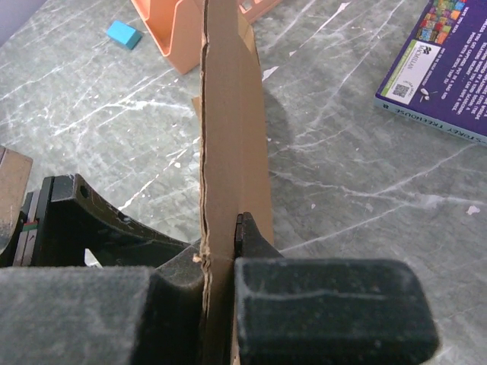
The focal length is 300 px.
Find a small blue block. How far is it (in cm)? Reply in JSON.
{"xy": [127, 36], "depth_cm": 46.2}
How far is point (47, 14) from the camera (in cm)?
57.9
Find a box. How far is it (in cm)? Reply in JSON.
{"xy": [434, 85], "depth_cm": 28.5}
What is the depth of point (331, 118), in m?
0.33
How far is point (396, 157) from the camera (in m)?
0.30
